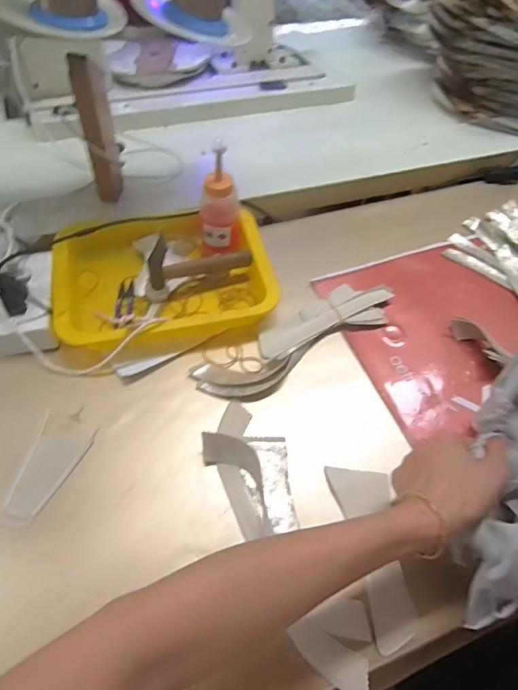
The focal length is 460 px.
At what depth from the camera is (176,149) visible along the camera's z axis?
27.55 inches

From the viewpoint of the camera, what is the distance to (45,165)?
67.6cm

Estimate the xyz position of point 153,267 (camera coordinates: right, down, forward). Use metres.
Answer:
(-0.120, -0.089, 0.530)

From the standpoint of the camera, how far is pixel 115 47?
2.847 ft

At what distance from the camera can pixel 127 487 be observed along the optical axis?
1.490 ft

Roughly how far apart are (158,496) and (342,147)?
58.1cm

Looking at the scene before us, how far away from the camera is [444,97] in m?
0.818

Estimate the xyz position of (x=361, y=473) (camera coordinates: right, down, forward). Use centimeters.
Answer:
(10.4, 13.0, 46.8)

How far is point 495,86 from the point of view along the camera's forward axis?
79.4cm

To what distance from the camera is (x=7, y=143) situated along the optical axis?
0.697 metres

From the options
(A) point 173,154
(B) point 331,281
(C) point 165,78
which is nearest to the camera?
(B) point 331,281

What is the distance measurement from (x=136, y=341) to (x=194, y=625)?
331mm

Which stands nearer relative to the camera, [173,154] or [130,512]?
[130,512]

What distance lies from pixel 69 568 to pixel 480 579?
1.141ft

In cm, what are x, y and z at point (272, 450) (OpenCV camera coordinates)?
(1.4, 10.9, 47.6)

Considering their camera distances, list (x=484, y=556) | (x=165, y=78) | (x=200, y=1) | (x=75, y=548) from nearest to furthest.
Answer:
1. (x=484, y=556)
2. (x=75, y=548)
3. (x=200, y=1)
4. (x=165, y=78)

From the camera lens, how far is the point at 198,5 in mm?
471

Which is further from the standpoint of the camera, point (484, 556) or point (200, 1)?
point (200, 1)

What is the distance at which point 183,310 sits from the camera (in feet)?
1.885

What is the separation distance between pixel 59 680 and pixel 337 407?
0.362m

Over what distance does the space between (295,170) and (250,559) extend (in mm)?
580

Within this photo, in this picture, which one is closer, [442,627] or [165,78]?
[442,627]

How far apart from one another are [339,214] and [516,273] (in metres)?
0.261
